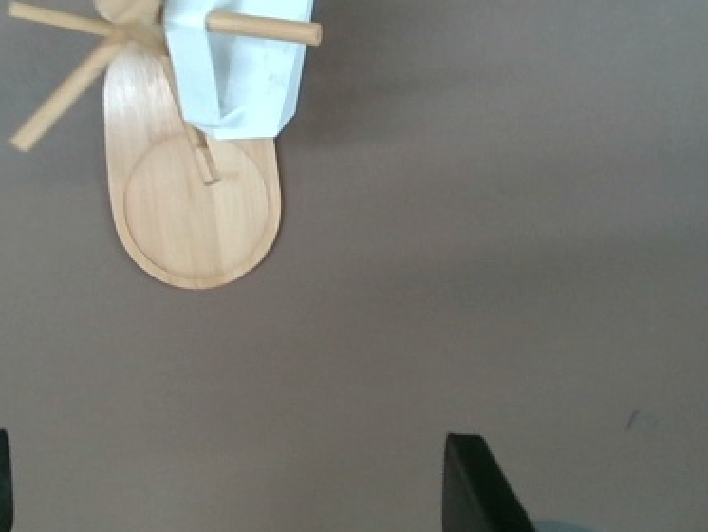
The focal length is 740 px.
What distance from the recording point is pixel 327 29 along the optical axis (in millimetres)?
588

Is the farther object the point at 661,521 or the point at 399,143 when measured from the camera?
the point at 661,521

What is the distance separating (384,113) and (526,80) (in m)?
0.123

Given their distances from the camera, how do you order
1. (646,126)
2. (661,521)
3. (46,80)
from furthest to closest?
(661,521), (646,126), (46,80)

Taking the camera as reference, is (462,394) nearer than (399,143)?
No

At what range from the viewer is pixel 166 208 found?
1.920 ft

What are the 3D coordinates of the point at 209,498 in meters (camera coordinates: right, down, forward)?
(-0.127, 0.201, 0.649)

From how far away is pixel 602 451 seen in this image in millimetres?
692

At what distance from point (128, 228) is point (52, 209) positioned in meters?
0.066

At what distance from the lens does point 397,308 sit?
64.1 cm

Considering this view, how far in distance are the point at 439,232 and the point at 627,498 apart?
29.8 centimetres

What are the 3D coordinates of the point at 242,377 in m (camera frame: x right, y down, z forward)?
(-0.097, 0.094, 0.633)

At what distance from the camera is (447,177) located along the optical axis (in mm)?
626

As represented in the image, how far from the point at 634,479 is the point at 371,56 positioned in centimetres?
44.2

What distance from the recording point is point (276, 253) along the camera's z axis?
617 mm

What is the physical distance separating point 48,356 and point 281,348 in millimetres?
197

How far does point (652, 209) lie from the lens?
0.657 metres

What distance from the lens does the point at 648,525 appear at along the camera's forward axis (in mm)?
712

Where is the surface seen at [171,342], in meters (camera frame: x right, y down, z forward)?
(-0.155, 0.065, 0.618)

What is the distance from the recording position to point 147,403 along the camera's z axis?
625mm

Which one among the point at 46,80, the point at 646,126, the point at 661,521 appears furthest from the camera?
the point at 661,521

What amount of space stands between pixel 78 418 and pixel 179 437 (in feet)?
0.286

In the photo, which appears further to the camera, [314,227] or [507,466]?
[507,466]
